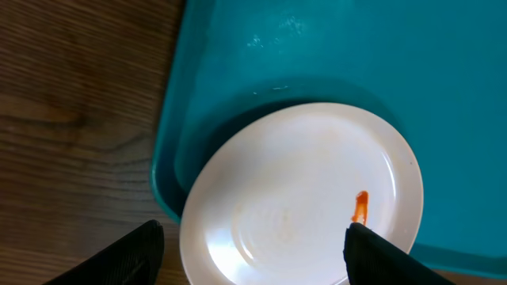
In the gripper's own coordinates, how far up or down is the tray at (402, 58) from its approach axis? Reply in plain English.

The TCP, moving up or down in the gripper frame to center on the tray at (402, 58), needs to go 0.047m up.

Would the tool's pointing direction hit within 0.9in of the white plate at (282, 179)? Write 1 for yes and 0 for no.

0

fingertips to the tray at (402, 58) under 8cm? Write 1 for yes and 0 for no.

0

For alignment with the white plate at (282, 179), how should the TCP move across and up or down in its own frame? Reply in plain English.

The in-plane displacement from the gripper axis to the white plate at (282, 179) amounts to 0.021m to the right and 0.035m down.

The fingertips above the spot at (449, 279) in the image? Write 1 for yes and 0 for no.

1.

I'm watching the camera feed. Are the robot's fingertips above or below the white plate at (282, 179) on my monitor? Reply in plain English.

The robot's fingertips appear below the white plate at (282, 179) in the picture.

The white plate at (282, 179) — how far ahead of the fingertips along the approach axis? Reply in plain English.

Ignoring sideways offset, the white plate at (282, 179) is ahead of the fingertips along the gripper's pointing direction by 0.088m.

